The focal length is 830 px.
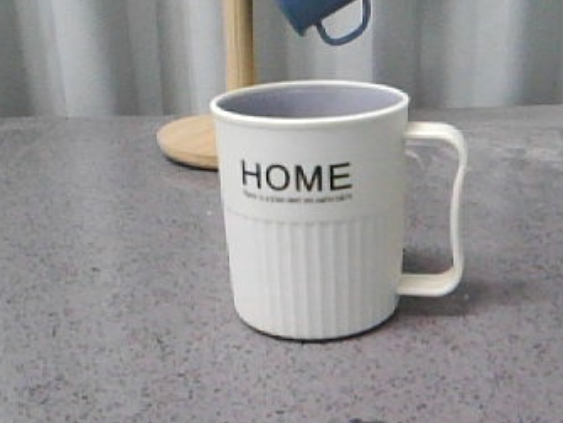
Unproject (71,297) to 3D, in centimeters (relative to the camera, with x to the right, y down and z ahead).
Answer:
(-10.0, 4.1, 40.2)

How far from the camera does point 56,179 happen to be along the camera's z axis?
0.59m

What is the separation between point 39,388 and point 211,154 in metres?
0.29

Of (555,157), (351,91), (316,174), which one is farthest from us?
(555,157)

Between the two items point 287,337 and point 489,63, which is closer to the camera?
point 287,337

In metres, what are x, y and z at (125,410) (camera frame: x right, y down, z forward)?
(-0.057, 0.073, 0.306)

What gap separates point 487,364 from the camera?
32.5 centimetres

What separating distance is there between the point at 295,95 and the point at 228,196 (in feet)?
0.23

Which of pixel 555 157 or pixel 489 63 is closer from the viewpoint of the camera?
pixel 555 157

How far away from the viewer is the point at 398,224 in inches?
13.92

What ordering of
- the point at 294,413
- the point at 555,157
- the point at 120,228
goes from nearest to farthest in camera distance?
the point at 294,413, the point at 120,228, the point at 555,157

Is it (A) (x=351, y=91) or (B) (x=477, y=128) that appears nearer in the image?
(A) (x=351, y=91)

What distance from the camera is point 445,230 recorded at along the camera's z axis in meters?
0.47

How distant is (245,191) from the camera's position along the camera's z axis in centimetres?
33.6

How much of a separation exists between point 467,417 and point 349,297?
7.6cm

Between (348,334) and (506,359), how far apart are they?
0.220ft

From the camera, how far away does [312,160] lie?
321 mm

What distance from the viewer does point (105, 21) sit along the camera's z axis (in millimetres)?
777

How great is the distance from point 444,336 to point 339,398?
0.220ft

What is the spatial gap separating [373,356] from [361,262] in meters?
0.04

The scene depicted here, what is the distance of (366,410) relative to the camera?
298mm

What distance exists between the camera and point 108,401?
12.31 inches

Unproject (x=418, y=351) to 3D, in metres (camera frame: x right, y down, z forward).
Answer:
(0.057, 0.058, 0.339)
